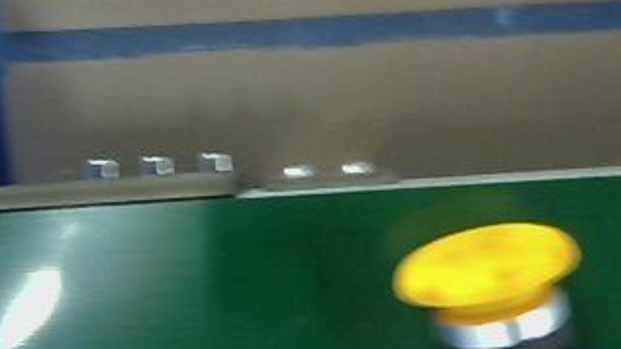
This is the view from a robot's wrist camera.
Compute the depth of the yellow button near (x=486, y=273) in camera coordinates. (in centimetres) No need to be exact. approx. 22 centimetres
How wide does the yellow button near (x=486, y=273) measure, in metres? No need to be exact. approx. 0.02 metres
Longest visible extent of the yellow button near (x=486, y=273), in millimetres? approx. 46 millimetres
